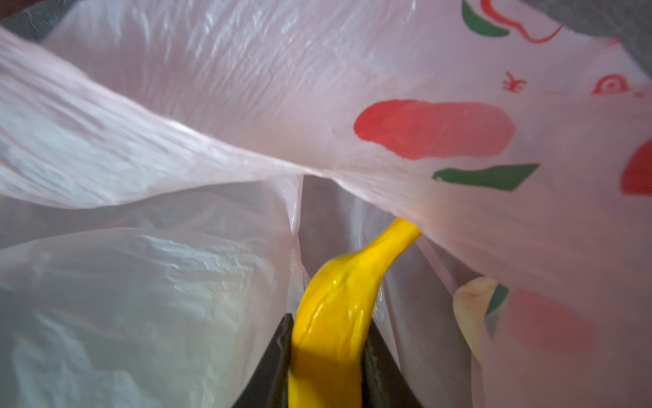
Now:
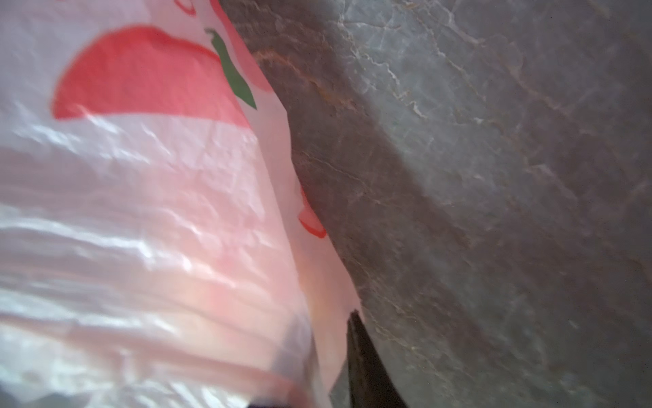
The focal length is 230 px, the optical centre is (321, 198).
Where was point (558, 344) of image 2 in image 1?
out of view
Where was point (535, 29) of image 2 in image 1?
out of view
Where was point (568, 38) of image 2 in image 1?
out of view
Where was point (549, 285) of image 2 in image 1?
out of view
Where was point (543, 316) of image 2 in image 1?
out of view
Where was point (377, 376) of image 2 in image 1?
on the gripper
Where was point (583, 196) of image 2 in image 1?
out of view
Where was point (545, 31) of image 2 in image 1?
out of view
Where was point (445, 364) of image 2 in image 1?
out of view
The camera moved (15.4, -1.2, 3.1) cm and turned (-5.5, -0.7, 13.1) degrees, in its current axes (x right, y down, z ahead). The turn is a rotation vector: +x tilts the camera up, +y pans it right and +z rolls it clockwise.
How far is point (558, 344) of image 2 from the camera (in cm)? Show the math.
Match in image 1: out of view, so can't triangulate
Estimated depth ~ 15.5 cm
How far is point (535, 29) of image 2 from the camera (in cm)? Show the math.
Match in image 1: out of view, so can't triangulate
Estimated depth ~ 16.5 cm
